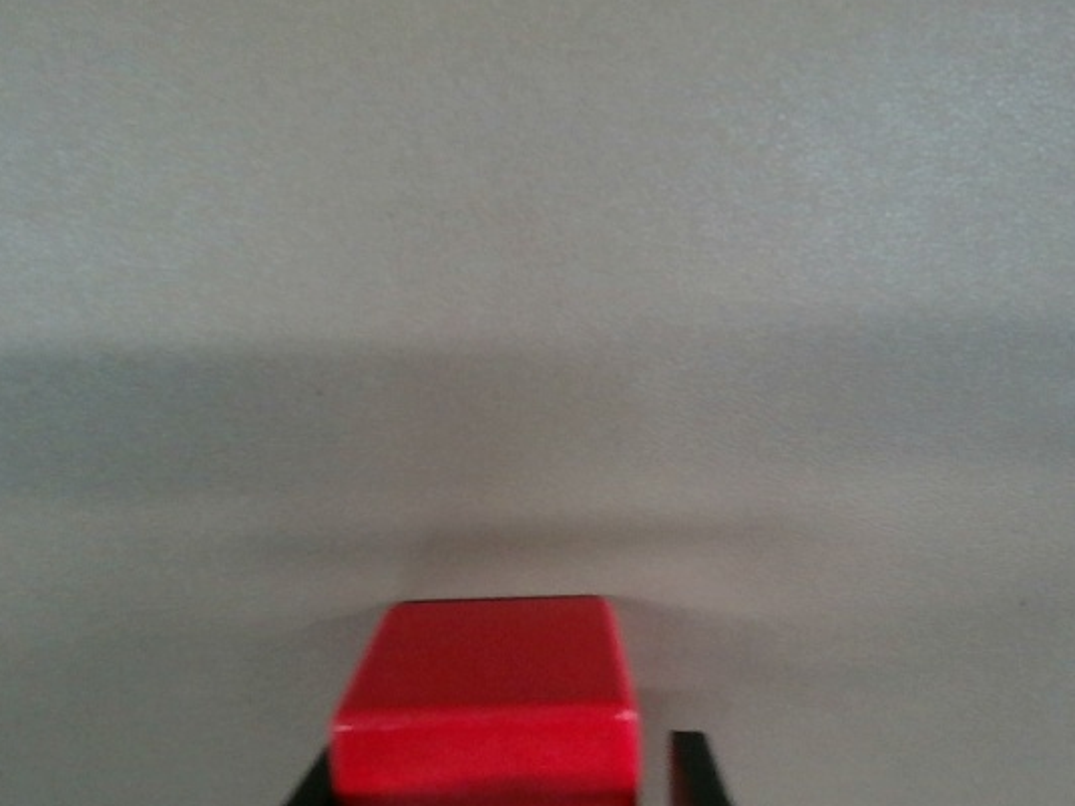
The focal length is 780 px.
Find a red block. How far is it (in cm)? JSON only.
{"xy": [487, 732], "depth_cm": 12.1}
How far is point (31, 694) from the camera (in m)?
0.166
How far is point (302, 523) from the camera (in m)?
0.160
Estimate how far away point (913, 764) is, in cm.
17.8
